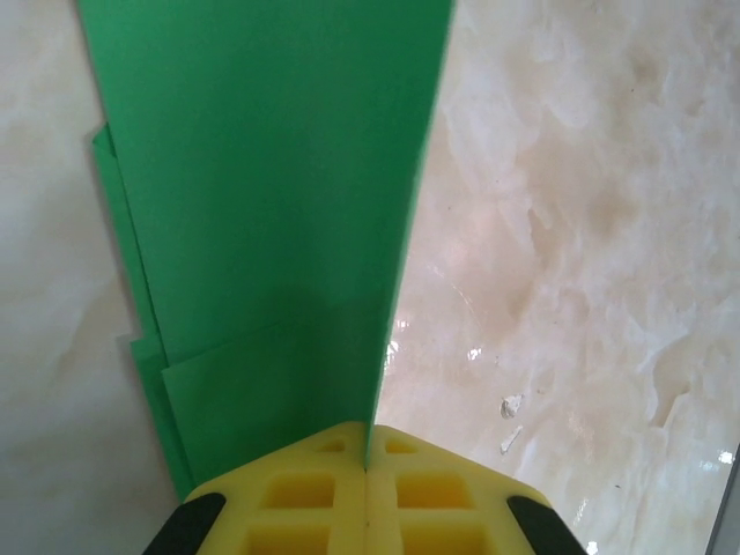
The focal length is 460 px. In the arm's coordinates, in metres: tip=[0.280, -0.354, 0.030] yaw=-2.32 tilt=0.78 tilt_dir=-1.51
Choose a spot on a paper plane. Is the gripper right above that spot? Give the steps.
Paper plane: pixel (266, 232)
Spot straight below the gripper: (331, 433)
Error right in the picture ≈ -0.017 m
Error up in the picture ≈ 0.046 m
Picture right, in the arm's axes = (cos(yaw), sin(yaw)) = (cos(-2.32), sin(-2.32)) = (-0.681, -0.732)
Picture up, in the arm's axes = (-sin(yaw), cos(yaw)) = (0.732, -0.681)
Move = error right · picture right + error up · picture up = -0.017 · (-0.681, -0.732) + 0.046 · (0.732, -0.681) = (0.045, -0.019) m
New position = tip + move = (0.280, -0.354) + (0.045, -0.019) = (0.325, -0.373) m
Length of the move = √(0.045² + (-0.019)²) = 0.049 m
Lined up (within 0.02 m)? 0.049 ≥ 0.02, so no
